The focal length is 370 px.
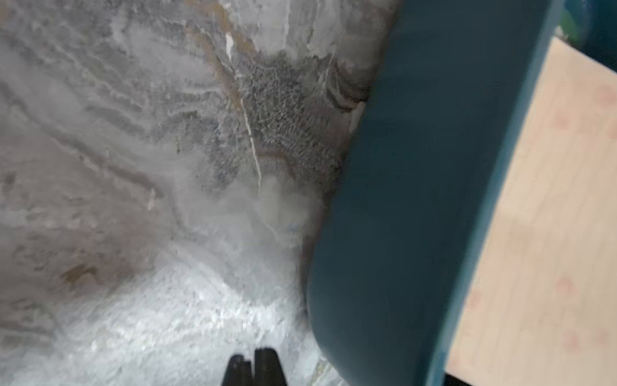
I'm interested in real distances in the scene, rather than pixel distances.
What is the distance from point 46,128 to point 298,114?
0.265 feet

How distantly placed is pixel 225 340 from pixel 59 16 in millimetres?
110

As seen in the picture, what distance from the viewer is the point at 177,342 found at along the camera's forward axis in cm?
12.4

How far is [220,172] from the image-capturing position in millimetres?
121

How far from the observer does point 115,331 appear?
11.0 centimetres

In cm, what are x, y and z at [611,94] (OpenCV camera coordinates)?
(12.1, -3.9, 16.8)

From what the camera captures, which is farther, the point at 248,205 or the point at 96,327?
the point at 248,205

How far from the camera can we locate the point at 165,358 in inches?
4.82

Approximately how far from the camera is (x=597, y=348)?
178 millimetres

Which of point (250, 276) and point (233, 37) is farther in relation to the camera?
point (250, 276)

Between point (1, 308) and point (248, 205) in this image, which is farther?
point (248, 205)

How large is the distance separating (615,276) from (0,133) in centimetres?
22.7

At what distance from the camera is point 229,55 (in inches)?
4.49

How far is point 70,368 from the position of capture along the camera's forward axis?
0.10 m

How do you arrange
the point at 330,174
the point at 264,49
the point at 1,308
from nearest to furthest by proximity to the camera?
the point at 1,308 → the point at 264,49 → the point at 330,174

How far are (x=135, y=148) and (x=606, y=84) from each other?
185 mm

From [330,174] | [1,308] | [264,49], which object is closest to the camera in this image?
[1,308]

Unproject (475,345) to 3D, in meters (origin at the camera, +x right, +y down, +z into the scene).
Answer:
(0.064, 0.055, 0.164)

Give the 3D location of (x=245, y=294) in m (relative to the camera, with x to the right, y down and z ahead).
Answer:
(-0.024, 0.034, 0.136)

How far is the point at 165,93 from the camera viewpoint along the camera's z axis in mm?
104

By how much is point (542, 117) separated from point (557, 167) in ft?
0.07

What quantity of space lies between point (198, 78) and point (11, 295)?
77 millimetres

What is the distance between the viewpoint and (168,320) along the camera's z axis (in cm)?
12.0
